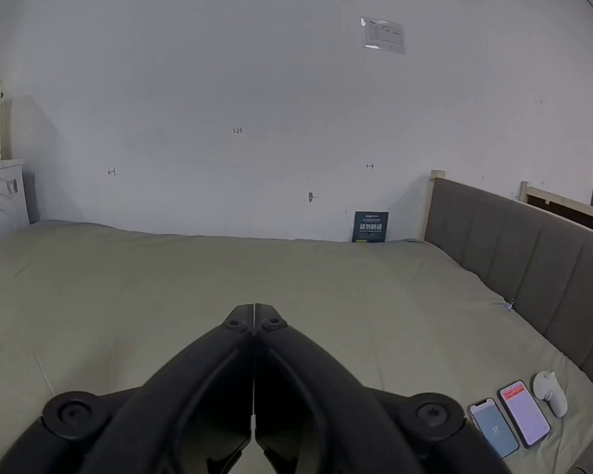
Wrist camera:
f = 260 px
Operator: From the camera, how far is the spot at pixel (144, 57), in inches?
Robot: 34.0
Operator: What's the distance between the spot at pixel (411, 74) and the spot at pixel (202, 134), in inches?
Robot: 40.9
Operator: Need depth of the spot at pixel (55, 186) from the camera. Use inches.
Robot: 40.3
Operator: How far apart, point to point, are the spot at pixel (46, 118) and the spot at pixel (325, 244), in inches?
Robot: 65.8
